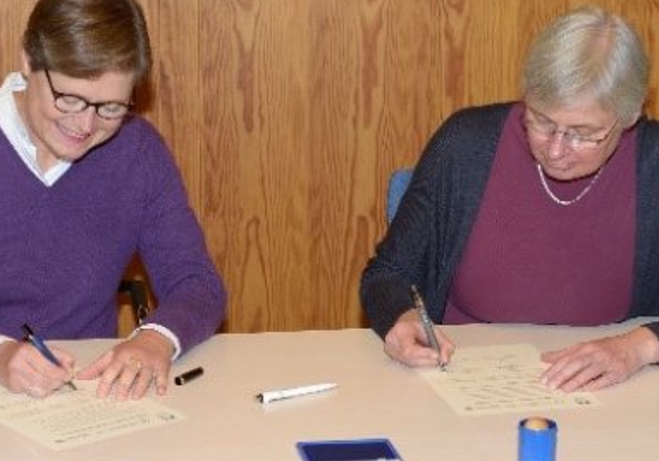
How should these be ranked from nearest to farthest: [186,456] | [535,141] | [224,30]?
[186,456] < [535,141] < [224,30]

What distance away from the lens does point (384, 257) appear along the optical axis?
2925 millimetres

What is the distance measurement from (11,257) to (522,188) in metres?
0.93

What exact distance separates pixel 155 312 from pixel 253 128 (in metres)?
1.34

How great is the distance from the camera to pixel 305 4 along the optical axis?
391 cm

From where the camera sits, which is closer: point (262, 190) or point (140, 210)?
point (140, 210)

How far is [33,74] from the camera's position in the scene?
266 cm

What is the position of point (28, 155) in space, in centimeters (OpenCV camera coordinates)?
(-53, -13, 280)

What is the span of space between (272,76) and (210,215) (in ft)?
1.25

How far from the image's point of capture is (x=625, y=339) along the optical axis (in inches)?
101

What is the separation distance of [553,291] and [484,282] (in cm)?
13

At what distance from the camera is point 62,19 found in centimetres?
258

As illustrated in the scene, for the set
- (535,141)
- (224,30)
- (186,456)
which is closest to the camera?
(186,456)

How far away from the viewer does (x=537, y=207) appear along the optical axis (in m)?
2.92

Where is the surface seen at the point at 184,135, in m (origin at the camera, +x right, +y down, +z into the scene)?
(-0.36, -0.24, 3.94)

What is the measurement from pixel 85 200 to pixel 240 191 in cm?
115

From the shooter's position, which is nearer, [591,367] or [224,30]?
[591,367]

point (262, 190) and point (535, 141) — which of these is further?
point (262, 190)

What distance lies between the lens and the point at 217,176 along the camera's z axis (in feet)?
13.1

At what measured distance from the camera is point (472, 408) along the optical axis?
7.78ft

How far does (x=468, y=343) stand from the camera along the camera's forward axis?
2709 mm

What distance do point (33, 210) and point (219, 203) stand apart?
1.20 meters

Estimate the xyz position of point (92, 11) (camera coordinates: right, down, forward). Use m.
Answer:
(-0.38, -0.35, 2.58)
